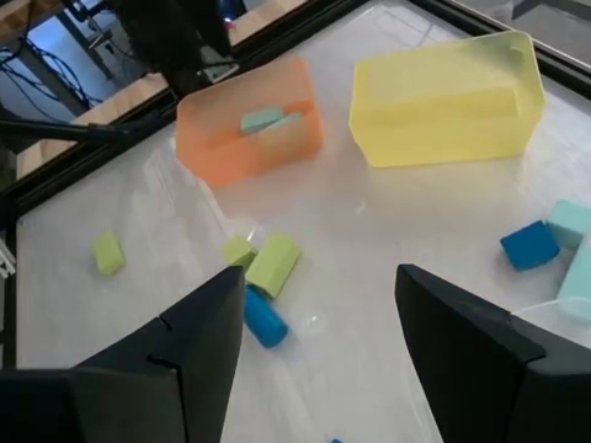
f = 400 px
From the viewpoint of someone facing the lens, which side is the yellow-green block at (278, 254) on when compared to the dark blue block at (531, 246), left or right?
Right
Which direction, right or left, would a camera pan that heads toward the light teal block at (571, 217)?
Right
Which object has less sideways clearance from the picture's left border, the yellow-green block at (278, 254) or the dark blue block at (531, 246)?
The yellow-green block
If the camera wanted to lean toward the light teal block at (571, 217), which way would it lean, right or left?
Right
